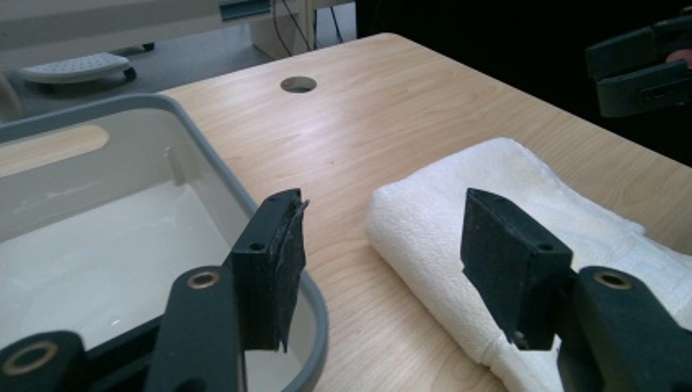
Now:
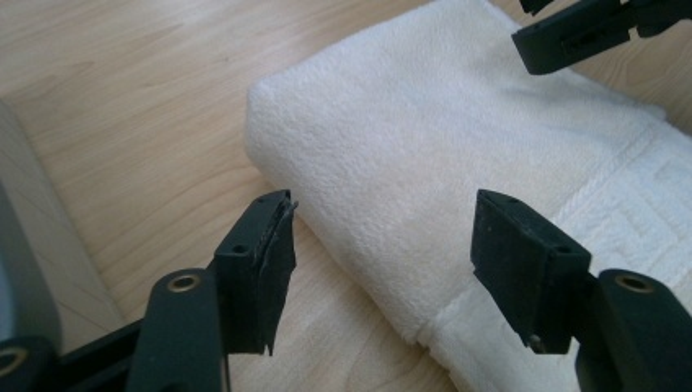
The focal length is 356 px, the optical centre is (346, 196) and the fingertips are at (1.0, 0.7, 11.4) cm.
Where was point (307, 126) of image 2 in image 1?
[415, 220]
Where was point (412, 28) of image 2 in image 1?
[473, 160]
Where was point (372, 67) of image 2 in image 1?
[452, 186]
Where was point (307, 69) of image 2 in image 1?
[411, 184]
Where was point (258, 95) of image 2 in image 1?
[381, 197]
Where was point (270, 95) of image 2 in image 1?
[388, 198]
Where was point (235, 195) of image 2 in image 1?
[348, 258]
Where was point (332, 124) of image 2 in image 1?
[431, 220]
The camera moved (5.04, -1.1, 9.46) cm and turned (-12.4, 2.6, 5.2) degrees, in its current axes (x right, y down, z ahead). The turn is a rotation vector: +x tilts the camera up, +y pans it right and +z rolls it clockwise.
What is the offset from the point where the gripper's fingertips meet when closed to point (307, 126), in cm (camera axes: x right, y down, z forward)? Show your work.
Same point in image 1: (415, 220)
Lens distortion: small
With the camera's turn undone = (415, 220) rotated by (12.4, -2.6, -5.2) degrees = (397, 137)
Parallax in x = 397 - 307 = 90 px
Pixels from centre = 397 - 346 = 51 px
Depth = (focal length * move right - pixels from centre * move ahead) / parallax = (356 * 5.04 - 51 * 9.46) / 90 = (1794.24 - 482.46) / 90 = 1311.78 / 90 = 14.6 cm
Right of the camera = (x - centre x) * depth / focal length = (307 - 346) * 14.6 / 356 = -1.6 cm
Down from the camera = (y - centre y) * depth / focal length = (126 - 196) * 14.6 / 356 = -2.9 cm
From the fingertips = (right, down, depth) - fingertips = (-1.6, -2.9, 14.6) - (1.0, 0.7, 11.4) = (-2.6, -3.6, 3.2) cm
Between the fingers? no
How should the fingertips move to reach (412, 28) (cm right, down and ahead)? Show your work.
Same point in image 1: (473, 160)
Lens distortion: small
With the camera's turn undone = (473, 160) rotated by (12.4, -2.6, -5.2) degrees = (453, 69)
Parallax in x = 453 - 412 = 41 px
Pixels from centre = 453 - 346 = 107 px
Depth = (focal length * move right - pixels from centre * move ahead) / parallax = (356 * 5.04 - 107 * 9.46) / 41 = (1794.24 - 1012.22) / 41 = 782.02 / 41 = 19.1 cm
Right of the camera = (x - centre x) * depth / focal length = (412 - 346) * 19.1 / 356 = 3.5 cm
Down from the camera = (y - centre y) * depth / focal length = (28 - 196) * 19.1 / 356 = -9.0 cm
From the fingertips = (right, down, depth) - fingertips = (3.5, -9.0, 19.1) - (1.0, 0.7, 11.4) = (2.5, -9.7, 7.7) cm
Between the fingers? no
